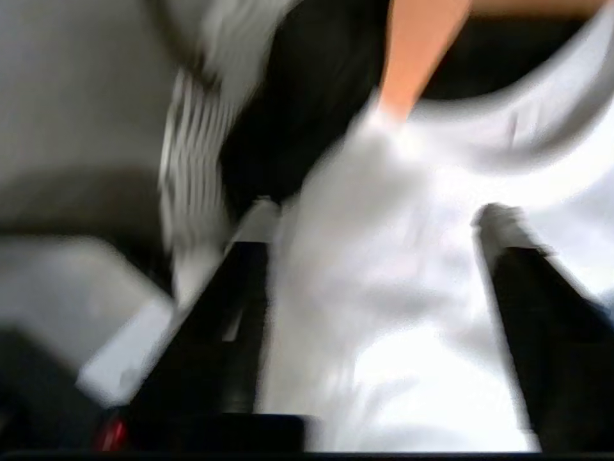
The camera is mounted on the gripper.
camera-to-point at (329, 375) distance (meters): 0.250
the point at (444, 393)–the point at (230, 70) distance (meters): 0.228
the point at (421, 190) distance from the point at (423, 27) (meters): 0.088
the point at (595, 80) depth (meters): 0.217
